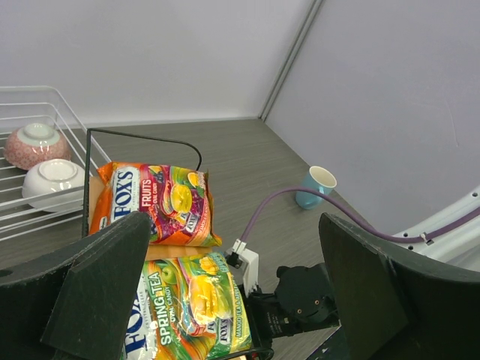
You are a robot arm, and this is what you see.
For alignment with the orange-red bag at (170, 193), the direction of travel is left.
To be level with the orange-red bag at (170, 193), the gripper must still advance 16 cm.
